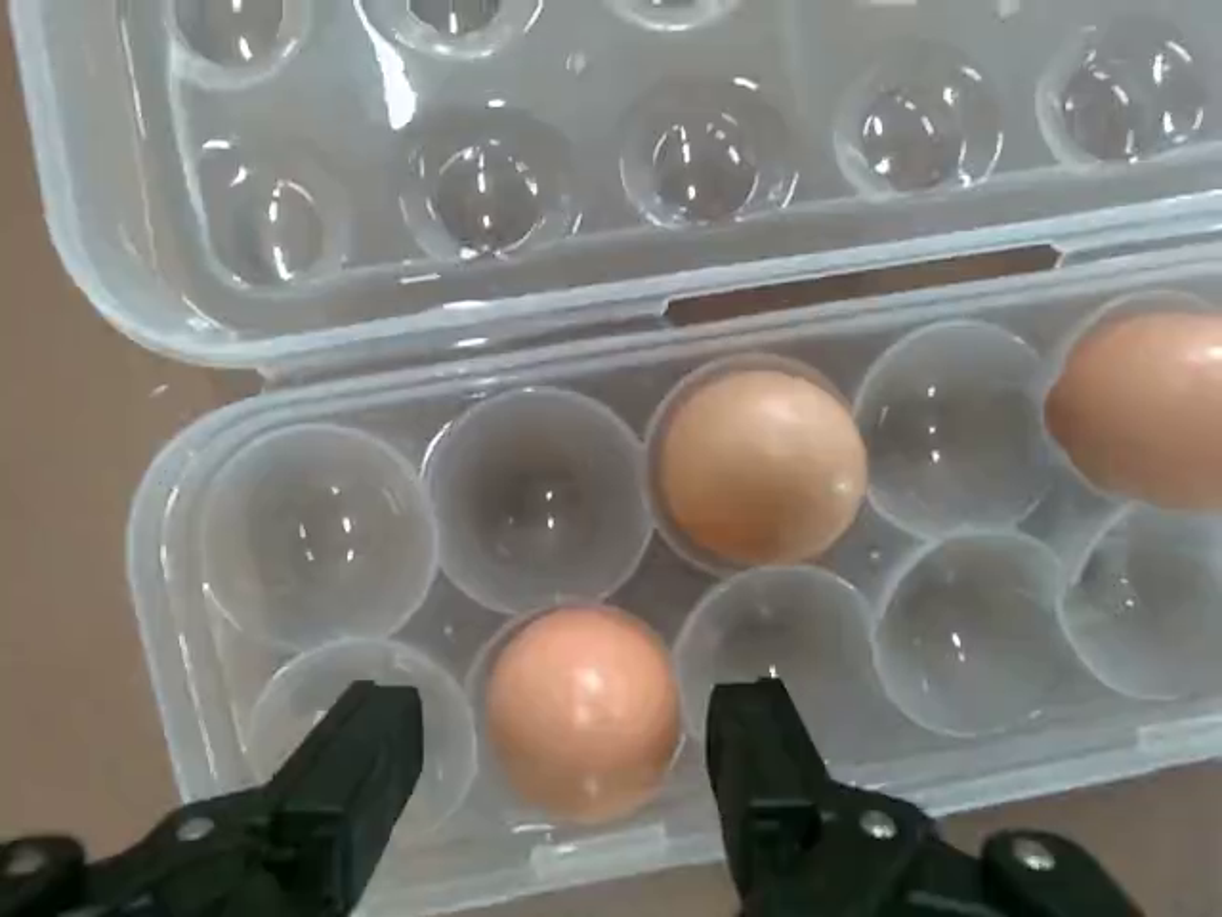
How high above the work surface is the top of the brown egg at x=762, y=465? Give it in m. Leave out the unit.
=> 0.039
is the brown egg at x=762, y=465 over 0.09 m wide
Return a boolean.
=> false
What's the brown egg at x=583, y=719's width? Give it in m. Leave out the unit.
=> 0.039
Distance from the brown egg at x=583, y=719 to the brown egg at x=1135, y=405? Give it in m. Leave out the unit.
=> 0.131
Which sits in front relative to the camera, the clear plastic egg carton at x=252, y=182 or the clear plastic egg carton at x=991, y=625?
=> clear plastic egg carton at x=252, y=182
